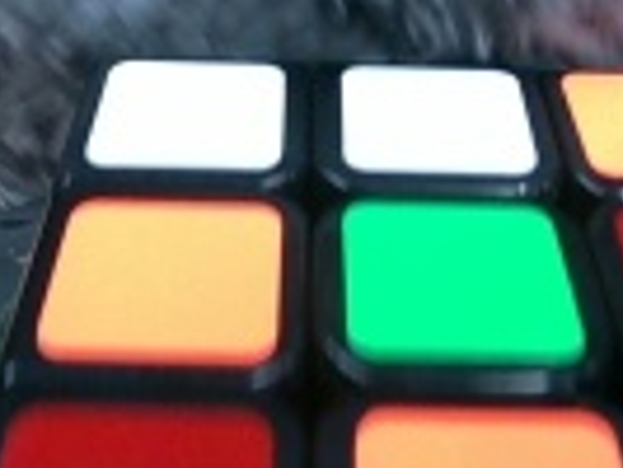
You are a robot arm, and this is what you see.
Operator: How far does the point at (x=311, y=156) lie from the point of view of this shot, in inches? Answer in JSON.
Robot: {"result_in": 3.4}
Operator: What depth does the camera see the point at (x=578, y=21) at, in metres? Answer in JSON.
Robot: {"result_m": 0.110}
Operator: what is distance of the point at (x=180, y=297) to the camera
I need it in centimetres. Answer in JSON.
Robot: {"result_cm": 7.3}
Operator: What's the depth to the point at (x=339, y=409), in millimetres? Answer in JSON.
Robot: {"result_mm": 67}
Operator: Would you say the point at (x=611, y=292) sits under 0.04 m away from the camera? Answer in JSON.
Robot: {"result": false}
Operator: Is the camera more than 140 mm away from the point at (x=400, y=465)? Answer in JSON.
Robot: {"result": false}
